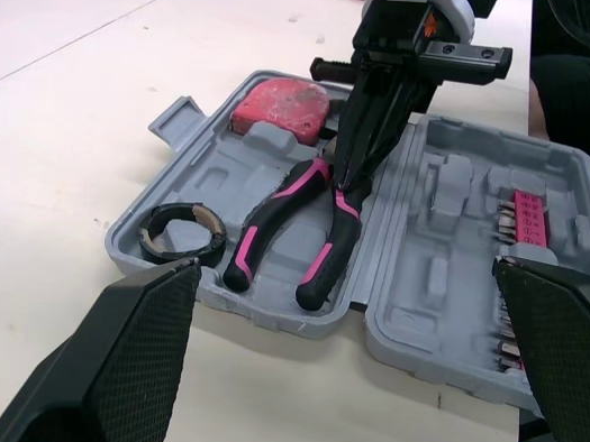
Question: Work out how far the pink-and-black pliers at pixel (325,256) is from the camera's viewpoint. Tell me briefly.
Answer: I'd say 20 cm.

Question: Give the depth of the open grey plastic tool case at pixel (450,247) relative to the camera. Tell me briefly.
Answer: Close to 23 cm.

Question: distance camera the point at (546,146)
Tell me briefly.
Answer: Close to 29 cm.

